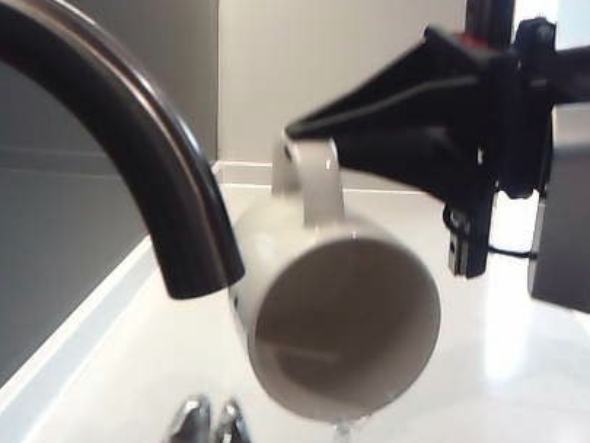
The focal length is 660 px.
Input: To pick up the mug, how wide is it across?
1) 207 mm
2) 81 mm
3) 51 mm
4) 130 mm
Output: 2
Input: What's the camera depth reading for the mug?
1) 61 mm
2) 317 mm
3) 183 mm
4) 106 mm
Output: 2
